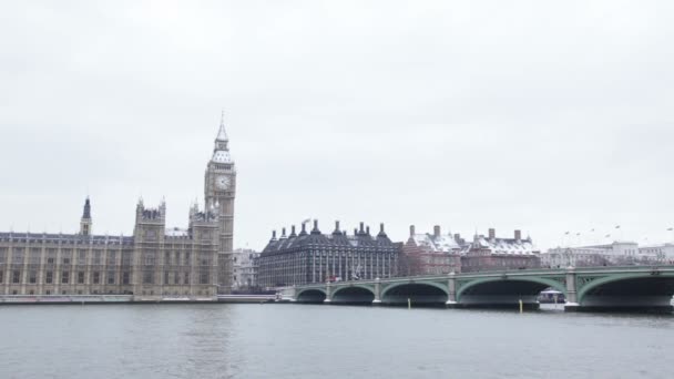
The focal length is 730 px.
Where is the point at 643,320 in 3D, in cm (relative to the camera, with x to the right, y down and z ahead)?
(3089, 1324, 7312)

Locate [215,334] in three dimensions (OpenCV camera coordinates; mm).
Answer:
(-10681, 12729, 63844)

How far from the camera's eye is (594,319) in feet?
245

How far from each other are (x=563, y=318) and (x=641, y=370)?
133 ft

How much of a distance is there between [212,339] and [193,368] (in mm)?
17788

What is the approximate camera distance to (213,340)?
5706cm

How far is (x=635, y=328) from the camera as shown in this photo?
6269 cm

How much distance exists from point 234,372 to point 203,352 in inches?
365

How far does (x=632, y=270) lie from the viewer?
7494 centimetres

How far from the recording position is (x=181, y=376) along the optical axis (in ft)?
124

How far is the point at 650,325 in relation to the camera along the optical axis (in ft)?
218

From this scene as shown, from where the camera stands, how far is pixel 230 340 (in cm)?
5744

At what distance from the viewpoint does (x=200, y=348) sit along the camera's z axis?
50625 millimetres

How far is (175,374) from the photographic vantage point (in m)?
38.6

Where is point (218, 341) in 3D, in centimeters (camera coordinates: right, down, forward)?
(-913, 1179, 5612)
